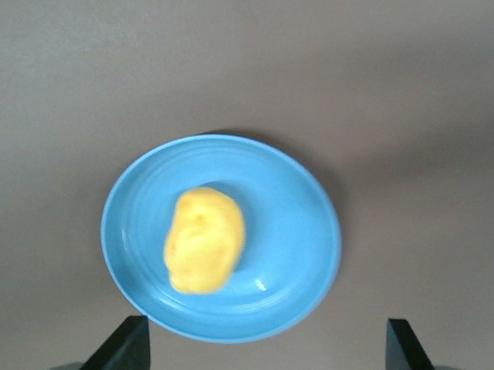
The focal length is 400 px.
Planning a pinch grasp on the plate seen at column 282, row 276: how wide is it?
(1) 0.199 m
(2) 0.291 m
(1) 0.199 m
